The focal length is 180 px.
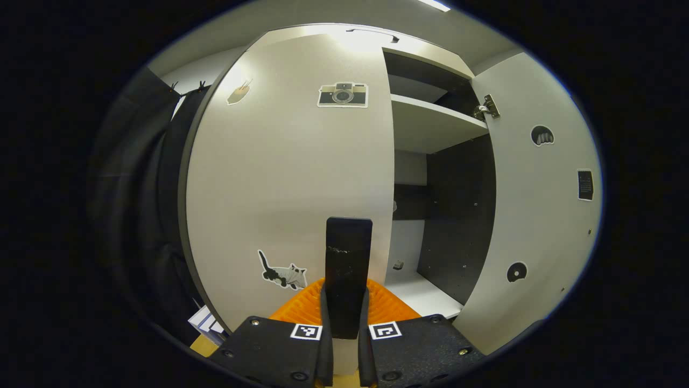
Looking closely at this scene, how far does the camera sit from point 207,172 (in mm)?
161

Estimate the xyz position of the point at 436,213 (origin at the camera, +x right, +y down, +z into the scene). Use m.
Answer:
(0.262, 0.053, 0.434)

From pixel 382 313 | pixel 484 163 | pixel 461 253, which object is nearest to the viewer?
pixel 382 313

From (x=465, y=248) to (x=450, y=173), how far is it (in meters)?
0.209

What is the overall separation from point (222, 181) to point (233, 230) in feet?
0.212

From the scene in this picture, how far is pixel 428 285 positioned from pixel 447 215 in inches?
9.60

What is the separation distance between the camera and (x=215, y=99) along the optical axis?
0.519ft

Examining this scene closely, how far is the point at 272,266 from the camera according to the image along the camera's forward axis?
16.9 cm

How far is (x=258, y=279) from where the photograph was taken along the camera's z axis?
169 millimetres

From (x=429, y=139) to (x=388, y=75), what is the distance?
195 millimetres

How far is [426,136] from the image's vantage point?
1.065ft

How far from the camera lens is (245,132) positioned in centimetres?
16.5

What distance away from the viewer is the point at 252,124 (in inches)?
6.51

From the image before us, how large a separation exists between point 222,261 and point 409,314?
21.2cm

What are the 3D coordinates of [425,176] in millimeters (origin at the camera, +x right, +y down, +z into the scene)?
(252, -72, 483)

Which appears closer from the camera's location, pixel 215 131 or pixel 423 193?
pixel 215 131

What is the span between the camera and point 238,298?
167 mm

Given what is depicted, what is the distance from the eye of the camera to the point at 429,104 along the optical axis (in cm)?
20.7

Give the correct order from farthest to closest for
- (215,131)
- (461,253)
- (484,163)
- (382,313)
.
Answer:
(461,253) > (484,163) > (215,131) > (382,313)

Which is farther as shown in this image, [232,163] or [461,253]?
[461,253]

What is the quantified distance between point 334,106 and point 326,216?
0.456 feet

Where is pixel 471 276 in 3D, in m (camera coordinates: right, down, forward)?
(0.275, 0.193, 0.256)

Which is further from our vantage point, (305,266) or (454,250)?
(454,250)
